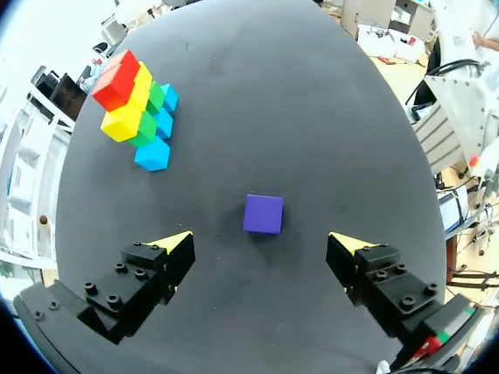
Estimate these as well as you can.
Turn this picture upside down. Is the small green cube near (144, 137) then on the right or left of the small purple cube near (263, 209)? right
Would tapping the yellow cube near (120, 124) from the right move it closer to the middle of the image? no
Relative to the small green cube near (144, 137), is the camera's pointing error a leftward one? no
If the arm carries something sideways from the small purple cube near (263, 209) to the yellow cube near (120, 124), which direction does it move across the picture, left or right? left
If the photo were flipped upside down, which of the small green cube near (144, 137) or the small purple cube near (263, 209) would end up nearer the bottom edge? the small green cube
